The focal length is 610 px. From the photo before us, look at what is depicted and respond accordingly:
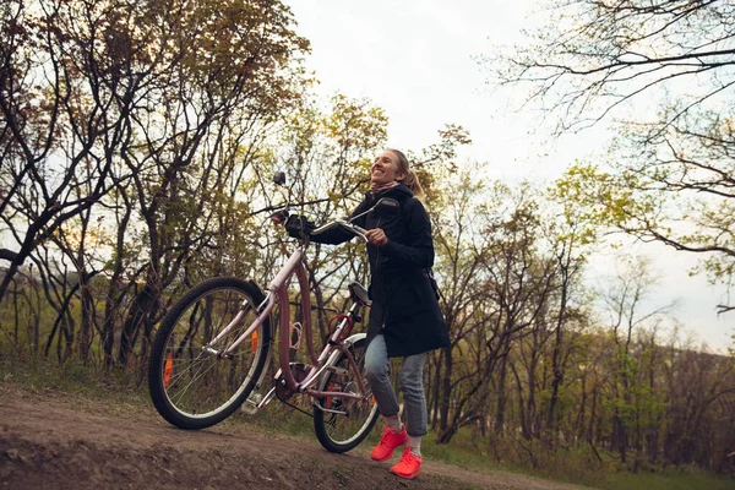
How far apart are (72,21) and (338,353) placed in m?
7.69

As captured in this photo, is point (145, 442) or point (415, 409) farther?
point (415, 409)

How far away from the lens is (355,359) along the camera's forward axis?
448 cm

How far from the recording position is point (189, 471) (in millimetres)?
2748

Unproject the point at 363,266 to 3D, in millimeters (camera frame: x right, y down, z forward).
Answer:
(-127, 637, 18047)

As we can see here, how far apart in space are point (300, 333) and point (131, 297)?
6.57 m

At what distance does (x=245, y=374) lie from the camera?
394 cm

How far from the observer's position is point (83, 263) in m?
10.6

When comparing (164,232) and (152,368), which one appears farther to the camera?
(164,232)

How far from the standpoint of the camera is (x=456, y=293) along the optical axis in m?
25.9

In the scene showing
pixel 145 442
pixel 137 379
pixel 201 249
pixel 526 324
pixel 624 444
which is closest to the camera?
pixel 145 442

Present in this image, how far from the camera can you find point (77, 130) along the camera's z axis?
1108cm

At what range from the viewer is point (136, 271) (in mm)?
9664

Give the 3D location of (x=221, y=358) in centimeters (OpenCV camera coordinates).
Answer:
(-88, 68, 366)

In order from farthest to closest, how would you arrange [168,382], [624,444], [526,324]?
[624,444]
[526,324]
[168,382]

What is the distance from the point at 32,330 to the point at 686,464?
50.2 meters

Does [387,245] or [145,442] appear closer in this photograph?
[145,442]

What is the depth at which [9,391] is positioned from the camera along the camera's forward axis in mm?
3695

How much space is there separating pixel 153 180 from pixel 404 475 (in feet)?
24.9

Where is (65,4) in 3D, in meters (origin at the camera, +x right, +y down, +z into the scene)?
(-4.49, -3.58, 9.03)

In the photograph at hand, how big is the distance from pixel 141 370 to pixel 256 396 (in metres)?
3.42

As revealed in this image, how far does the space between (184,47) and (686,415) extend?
161ft

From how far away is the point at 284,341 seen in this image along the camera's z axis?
377 centimetres
